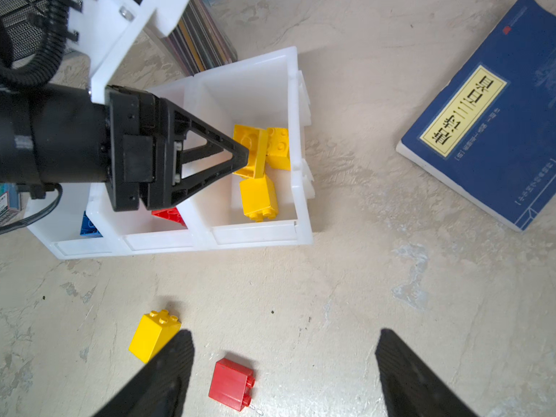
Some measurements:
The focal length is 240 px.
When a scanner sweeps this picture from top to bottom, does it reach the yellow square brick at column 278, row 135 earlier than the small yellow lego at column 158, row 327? Yes
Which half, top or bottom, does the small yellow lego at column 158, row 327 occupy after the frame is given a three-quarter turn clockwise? Bottom
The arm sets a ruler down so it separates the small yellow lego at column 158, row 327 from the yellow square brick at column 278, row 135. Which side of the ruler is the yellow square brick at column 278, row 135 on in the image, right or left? Right
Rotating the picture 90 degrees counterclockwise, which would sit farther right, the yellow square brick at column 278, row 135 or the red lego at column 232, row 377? The red lego
